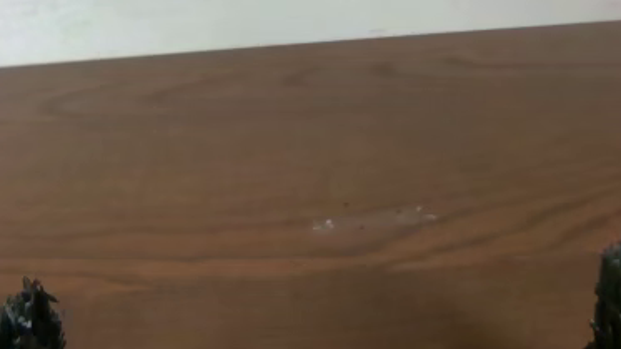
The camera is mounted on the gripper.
[request] Need depth of the spot at pixel (433, 240) from the camera. Round it.
[reply] about 35 cm
[request] Estimate how far from the lens the spot at pixel (395, 205) is. Round it.
[reply] about 38 cm
[request] How far does the spot at pixel (437, 331) lie from the point of view of this shot? Round it.
[reply] about 29 cm
[request] Judging by depth only, is the spot at pixel (556, 329) nearer to the viewer than the spot at pixel (114, 223)? True or false?
[reply] true
[request] What distance is the spot at pixel (483, 186) from the camera at? Round it.
[reply] about 38 cm
